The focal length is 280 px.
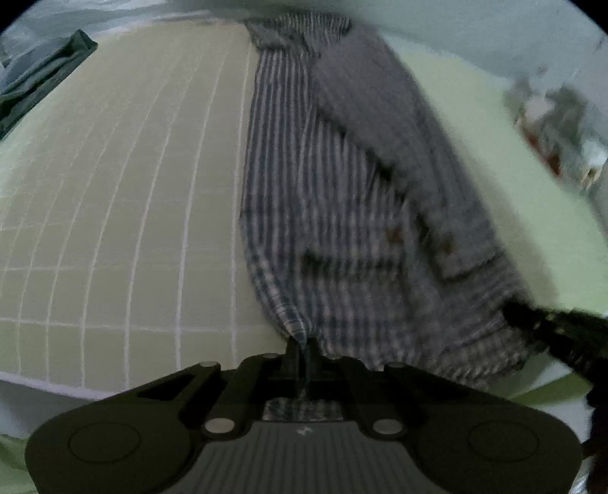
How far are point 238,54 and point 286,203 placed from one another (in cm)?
34.9

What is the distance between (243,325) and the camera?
7.85 inches

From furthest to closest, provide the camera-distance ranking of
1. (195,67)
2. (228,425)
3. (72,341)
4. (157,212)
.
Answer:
(195,67) → (157,212) → (72,341) → (228,425)

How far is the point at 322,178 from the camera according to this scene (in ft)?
0.810

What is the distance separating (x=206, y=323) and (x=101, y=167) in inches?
8.29

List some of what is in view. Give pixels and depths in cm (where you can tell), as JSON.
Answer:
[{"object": "folded dark green garment", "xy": [42, 80]}, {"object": "blue-and-white striped shirt", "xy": [323, 198], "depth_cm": 23.8}, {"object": "pale green gridded mat", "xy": [114, 190], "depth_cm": 22.2}]

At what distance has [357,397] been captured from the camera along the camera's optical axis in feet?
0.228

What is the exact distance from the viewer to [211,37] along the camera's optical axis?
15.16 inches

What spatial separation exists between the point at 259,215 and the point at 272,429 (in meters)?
0.187

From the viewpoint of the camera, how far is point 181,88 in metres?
0.298

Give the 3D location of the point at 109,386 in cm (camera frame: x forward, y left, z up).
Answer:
(15.7, 14.7, -8.6)

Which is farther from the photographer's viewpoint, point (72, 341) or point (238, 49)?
point (238, 49)

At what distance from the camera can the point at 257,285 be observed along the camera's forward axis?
204mm

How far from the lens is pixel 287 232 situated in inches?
8.68

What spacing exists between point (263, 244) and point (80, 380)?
18.5 cm

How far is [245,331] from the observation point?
0.197 metres

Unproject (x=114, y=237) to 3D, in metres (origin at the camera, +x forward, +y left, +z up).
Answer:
(0.205, 0.171, 0.028)

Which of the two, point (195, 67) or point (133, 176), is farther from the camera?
point (195, 67)
